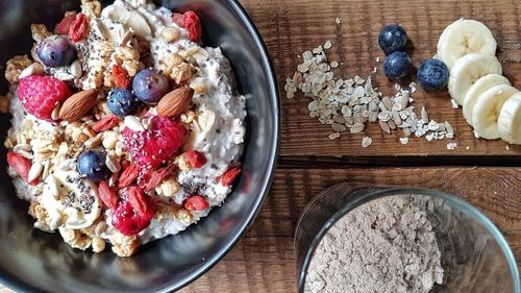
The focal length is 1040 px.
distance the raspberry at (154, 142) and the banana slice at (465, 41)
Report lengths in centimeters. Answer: 16.3 cm
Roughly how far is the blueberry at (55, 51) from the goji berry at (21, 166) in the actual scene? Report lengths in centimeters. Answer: 5.4 cm
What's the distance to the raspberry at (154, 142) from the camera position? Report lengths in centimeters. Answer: 44.0 cm
